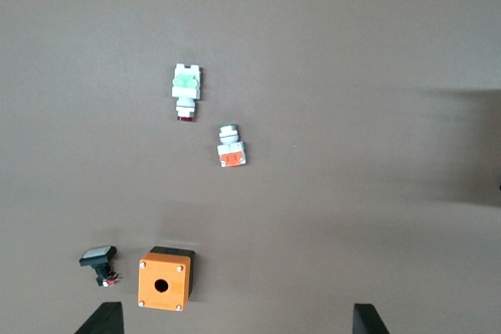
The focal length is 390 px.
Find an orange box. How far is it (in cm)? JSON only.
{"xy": [166, 267], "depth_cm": 59.1}
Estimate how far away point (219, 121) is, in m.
0.61
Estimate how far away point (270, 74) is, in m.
0.59
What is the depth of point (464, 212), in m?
0.61
